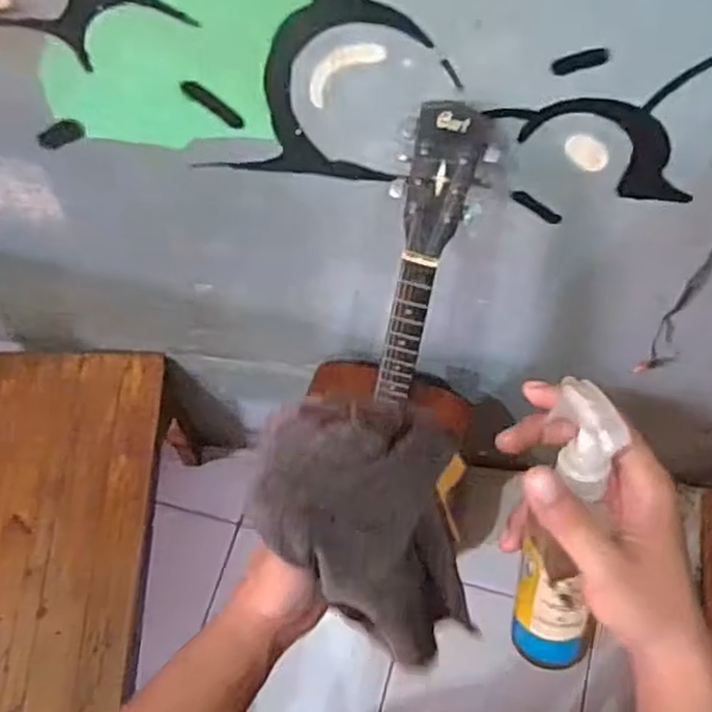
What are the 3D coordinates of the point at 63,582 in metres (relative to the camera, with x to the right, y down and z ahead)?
(-0.457, 0.358, 1.159)

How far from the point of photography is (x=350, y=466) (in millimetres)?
389

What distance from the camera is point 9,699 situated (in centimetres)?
109.1

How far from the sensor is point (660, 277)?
3.463 feet

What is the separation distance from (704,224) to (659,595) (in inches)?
28.11

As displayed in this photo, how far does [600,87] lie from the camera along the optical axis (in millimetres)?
790

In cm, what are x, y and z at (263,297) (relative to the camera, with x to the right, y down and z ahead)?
(-14.7, -8.9, 124.1)

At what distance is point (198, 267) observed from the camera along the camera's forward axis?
1.19 m

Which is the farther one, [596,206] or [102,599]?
[102,599]

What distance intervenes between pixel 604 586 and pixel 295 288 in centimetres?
92.7

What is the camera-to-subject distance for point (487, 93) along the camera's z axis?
2.627 feet

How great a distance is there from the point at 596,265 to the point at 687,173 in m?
0.19

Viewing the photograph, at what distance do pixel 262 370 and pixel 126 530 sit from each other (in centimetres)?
44.1

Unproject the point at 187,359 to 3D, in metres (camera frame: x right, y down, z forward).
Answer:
(-0.316, 0.011, 1.435)

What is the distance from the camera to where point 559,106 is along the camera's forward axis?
81.6 centimetres

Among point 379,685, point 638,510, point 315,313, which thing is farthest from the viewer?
point 379,685

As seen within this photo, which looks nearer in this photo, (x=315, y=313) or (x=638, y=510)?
(x=638, y=510)

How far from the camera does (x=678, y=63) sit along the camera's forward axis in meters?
0.76

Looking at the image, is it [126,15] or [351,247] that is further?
[351,247]

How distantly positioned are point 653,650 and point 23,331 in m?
1.27

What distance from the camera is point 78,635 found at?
44.37 inches

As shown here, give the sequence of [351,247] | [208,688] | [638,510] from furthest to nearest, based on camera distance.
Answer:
[351,247], [208,688], [638,510]

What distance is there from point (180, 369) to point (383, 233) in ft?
1.83
